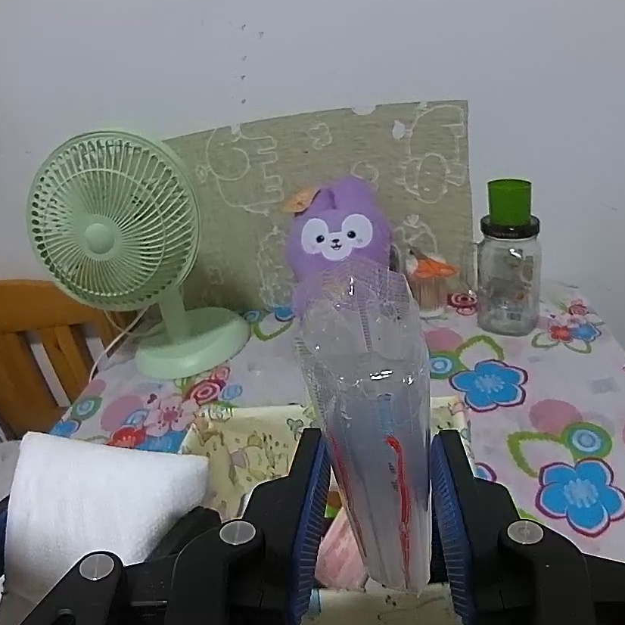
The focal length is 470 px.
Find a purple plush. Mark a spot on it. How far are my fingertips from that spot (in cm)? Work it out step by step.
Where the fingertips would meet: at (382, 454), depth ≈ 12.9 cm
Purple plush: at (342, 222), depth ≈ 58.0 cm
Ahead = object depth - fingertip depth = 58.0 - 12.9 = 45.1 cm
Right of the fingertips ≈ -4.7 cm
Down from the fingertips ≈ -16.7 cm
Straight-line distance = sqrt(ahead^2 + right^2 + down^2) = sqrt(45.1^2 + (-4.7)^2 + (-16.7)^2) = 48.3 cm
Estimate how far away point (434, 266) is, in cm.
58.0
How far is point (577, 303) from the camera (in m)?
0.621
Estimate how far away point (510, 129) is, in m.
0.586
